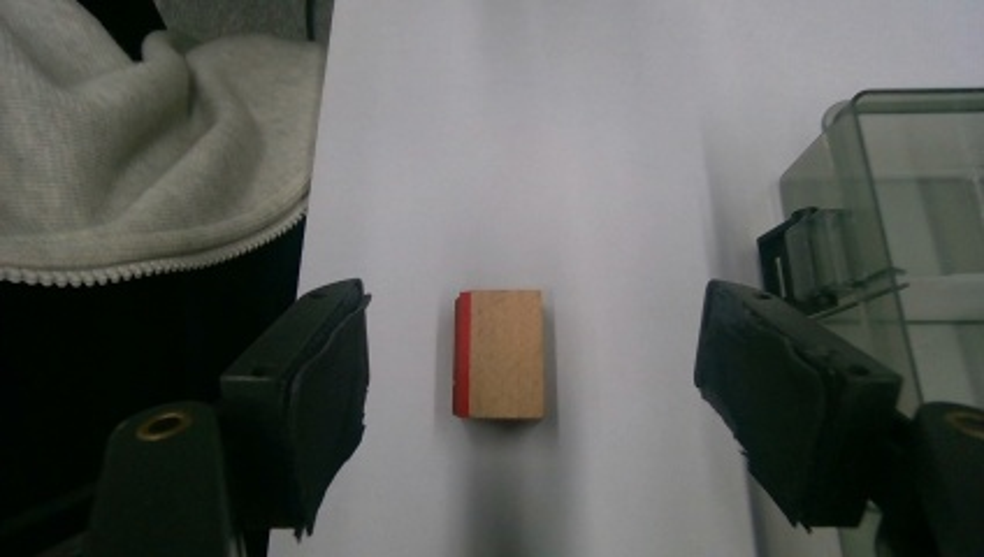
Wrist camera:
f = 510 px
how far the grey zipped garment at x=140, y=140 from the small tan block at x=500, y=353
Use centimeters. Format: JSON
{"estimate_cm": 16.5}
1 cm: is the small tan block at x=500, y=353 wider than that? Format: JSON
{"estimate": true}
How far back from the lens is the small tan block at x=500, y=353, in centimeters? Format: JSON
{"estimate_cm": 13.8}
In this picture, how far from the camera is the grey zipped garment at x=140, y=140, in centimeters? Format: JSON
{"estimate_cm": 19.2}
